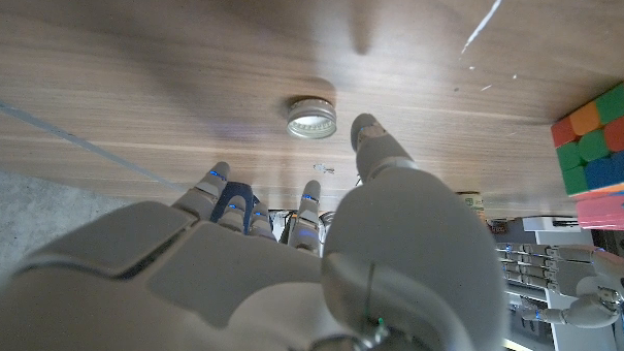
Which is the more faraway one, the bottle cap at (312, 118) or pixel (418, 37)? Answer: the bottle cap at (312, 118)
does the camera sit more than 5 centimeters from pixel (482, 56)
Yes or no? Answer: yes
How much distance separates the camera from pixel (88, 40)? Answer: ~12.1 centimeters
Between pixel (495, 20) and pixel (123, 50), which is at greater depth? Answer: pixel (123, 50)
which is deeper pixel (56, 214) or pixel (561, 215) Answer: pixel (561, 215)
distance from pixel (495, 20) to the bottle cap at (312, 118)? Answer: ~10.4 centimeters
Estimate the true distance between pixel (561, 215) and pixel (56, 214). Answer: ~135.2 centimeters
